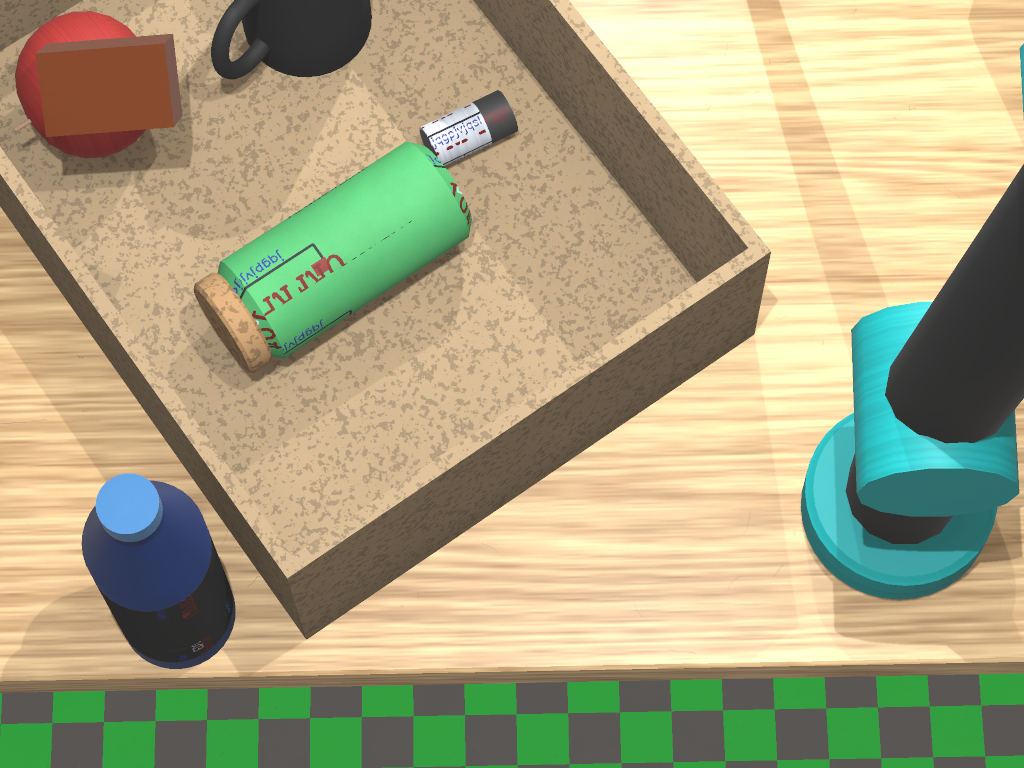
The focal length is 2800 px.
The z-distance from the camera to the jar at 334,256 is 4.9 feet.
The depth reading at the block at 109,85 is 4.9 feet.
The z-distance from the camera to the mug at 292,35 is 5.1 feet.
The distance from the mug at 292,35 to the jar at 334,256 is 0.5 feet.
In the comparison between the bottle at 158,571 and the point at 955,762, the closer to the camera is the bottle at 158,571.
